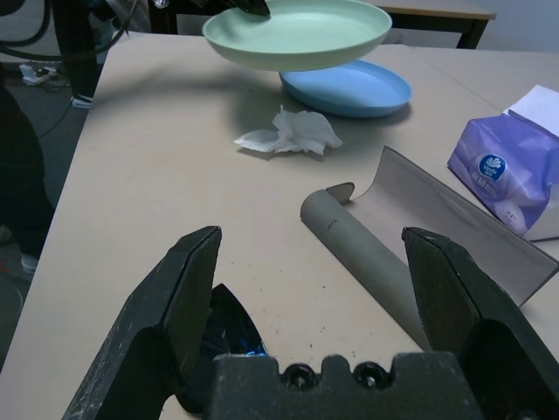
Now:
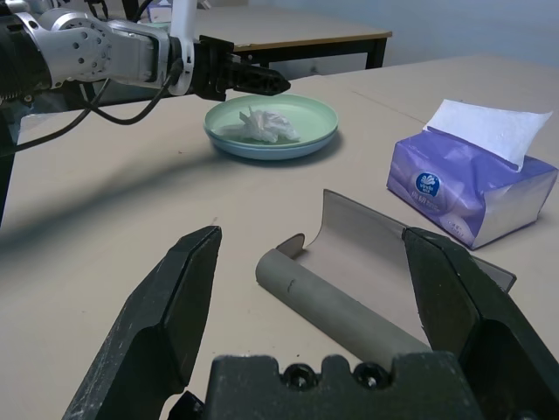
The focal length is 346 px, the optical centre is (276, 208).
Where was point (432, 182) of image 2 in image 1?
[498, 165]
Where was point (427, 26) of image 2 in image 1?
[541, 14]
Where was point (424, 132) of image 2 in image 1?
[504, 115]
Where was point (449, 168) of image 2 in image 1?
[520, 155]
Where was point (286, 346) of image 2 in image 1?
[314, 276]
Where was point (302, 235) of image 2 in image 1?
[352, 185]
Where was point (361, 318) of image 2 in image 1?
[391, 266]
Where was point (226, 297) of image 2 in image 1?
[269, 222]
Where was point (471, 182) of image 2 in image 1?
[540, 173]
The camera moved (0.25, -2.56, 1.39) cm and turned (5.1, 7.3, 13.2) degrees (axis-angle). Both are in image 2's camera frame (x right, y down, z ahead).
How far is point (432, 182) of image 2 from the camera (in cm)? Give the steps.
Same point in image 1: (498, 165)
Lens distortion: small
With the camera's turn undone = (498, 165) rotated by (-5.1, -7.3, -13.2) degrees = (428, 157)
Disparity in y = 157 − 182 = -25 px
Pixels from centre = 157 − 208 = -51 px
Depth = (focal length × move down − pixels from centre × move ahead) ÷ disparity = (346 × (-2.56) − (-51) × 1.39) ÷ (-25) = (-885.76 − (-70.89)) ÷ (-25) = -814.87 ÷ (-25) = 32.6 cm
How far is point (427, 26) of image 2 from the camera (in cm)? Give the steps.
Same point in image 1: (541, 14)
Lens distortion: small
With the camera's turn undone = (541, 14) rotated by (-5.1, -7.3, -13.2) degrees = (427, 21)
Disparity in y = 21 − 26 = -5 px, too small to triangulate
Depth by eye ≈ 160.1 cm
